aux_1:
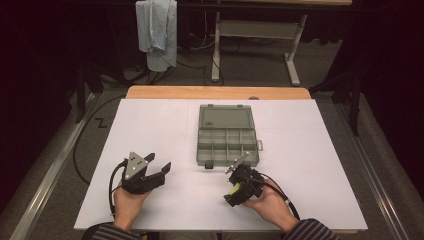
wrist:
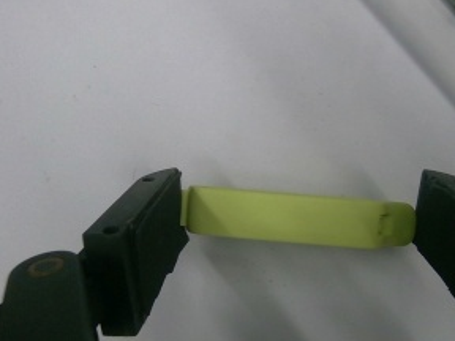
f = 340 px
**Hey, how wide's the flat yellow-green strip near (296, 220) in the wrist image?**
~0.012 meters.

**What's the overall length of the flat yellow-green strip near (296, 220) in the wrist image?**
~0.062 meters.

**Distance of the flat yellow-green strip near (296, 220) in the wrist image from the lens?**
~0.087 meters.

